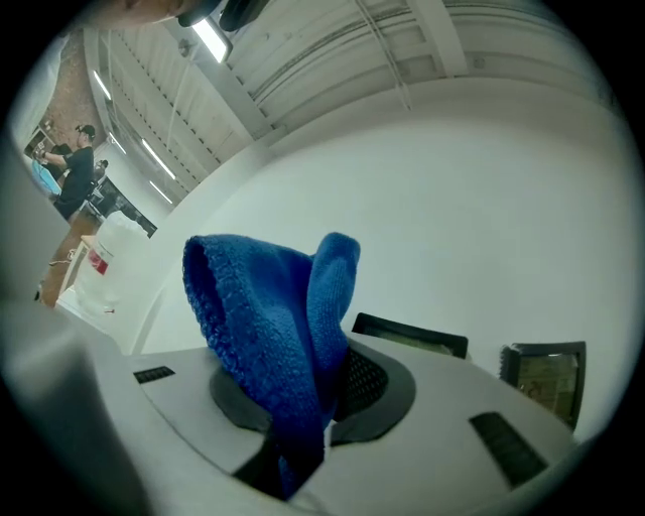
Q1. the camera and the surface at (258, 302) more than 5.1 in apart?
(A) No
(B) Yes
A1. A

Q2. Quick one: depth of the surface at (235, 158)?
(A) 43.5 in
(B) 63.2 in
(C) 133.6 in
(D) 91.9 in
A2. A

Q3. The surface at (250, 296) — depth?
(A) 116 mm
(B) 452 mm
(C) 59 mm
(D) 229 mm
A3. C

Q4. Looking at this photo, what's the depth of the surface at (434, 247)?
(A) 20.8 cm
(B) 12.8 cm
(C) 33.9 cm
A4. B

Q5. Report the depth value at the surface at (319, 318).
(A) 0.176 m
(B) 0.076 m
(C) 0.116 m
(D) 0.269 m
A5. B

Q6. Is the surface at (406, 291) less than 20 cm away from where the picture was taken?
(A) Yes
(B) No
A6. A

